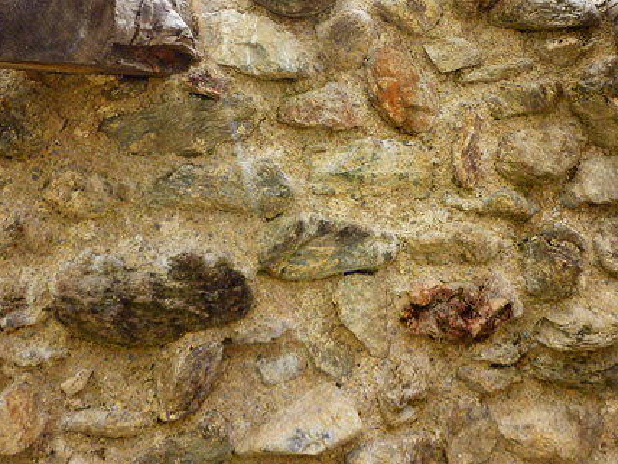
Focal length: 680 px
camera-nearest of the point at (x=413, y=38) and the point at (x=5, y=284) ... The point at (x=5, y=284)
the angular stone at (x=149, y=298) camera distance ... 1.10 m
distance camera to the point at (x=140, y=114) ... 1.17 m
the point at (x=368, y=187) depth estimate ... 1.24 m
